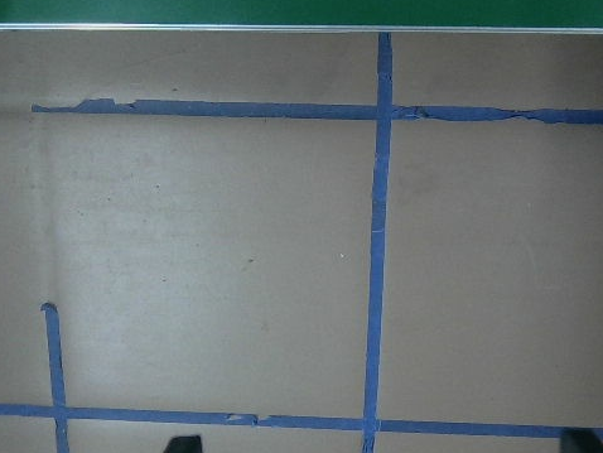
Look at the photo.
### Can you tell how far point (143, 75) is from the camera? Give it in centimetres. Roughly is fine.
42 centimetres from the camera.

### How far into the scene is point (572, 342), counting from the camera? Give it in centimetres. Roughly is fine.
Roughly 43 centimetres.

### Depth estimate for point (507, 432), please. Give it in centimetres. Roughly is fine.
Depth: 45 centimetres.

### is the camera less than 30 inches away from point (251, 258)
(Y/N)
Y.

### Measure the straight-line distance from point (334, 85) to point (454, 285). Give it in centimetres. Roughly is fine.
roughly 17 centimetres

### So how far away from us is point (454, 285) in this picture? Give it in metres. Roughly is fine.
0.43 metres from the camera.

